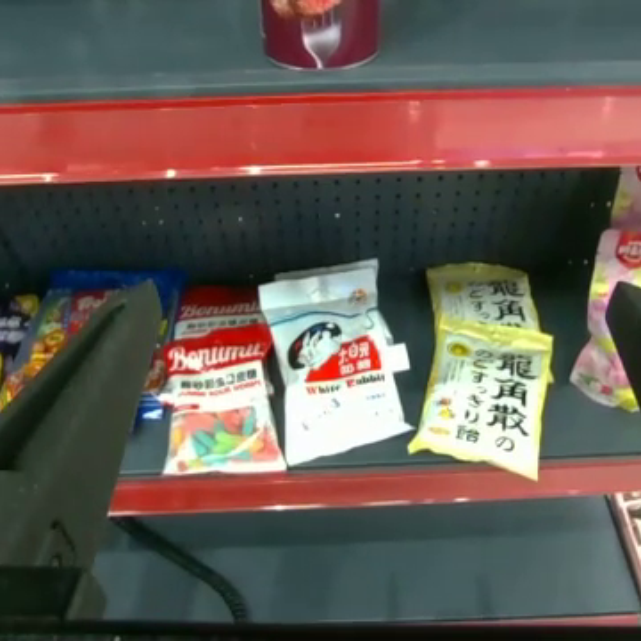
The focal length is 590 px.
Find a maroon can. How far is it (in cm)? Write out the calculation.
Pixel: (321, 32)
Endpoints: (264, 34), (378, 34)
Span in pixels = 378 - 264 = 114 px
Real span ~ 6.1 cm
Distance = focal length * real span / span in pixels = 590 * 6.1 / 114 = 31.6 cm
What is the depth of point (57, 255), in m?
0.77
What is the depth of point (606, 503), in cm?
99.2
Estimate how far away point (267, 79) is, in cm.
31.0
